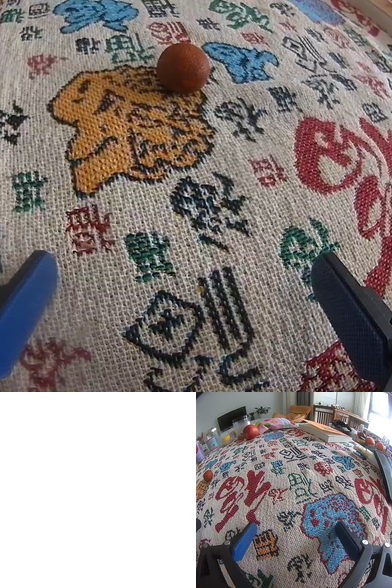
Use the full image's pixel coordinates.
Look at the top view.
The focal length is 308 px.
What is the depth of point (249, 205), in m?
0.144
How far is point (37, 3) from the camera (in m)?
0.235
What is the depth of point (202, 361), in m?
0.099
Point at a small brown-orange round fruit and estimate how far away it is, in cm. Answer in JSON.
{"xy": [183, 68], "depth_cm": 16.8}
